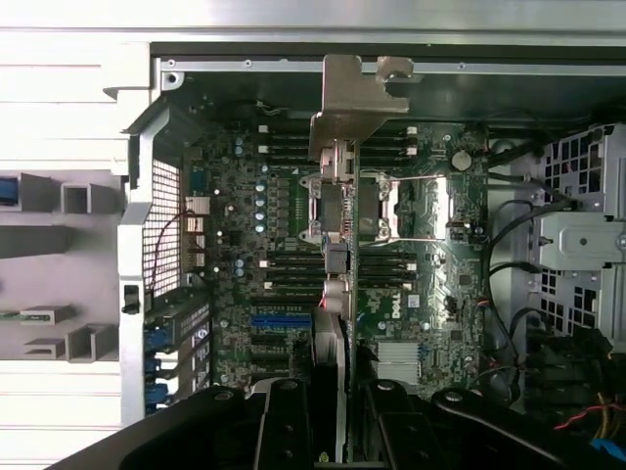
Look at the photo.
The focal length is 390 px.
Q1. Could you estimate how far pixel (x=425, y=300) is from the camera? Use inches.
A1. 15.7

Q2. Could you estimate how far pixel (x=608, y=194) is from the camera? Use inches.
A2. 12.4

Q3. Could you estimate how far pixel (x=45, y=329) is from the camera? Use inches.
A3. 16.4

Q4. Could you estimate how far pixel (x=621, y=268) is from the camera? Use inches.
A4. 12.5

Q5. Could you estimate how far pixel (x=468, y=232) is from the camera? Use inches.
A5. 15.5

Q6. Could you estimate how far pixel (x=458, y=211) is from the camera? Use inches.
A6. 15.5

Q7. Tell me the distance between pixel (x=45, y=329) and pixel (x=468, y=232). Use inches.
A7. 18.3

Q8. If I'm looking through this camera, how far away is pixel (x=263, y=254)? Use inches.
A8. 15.7

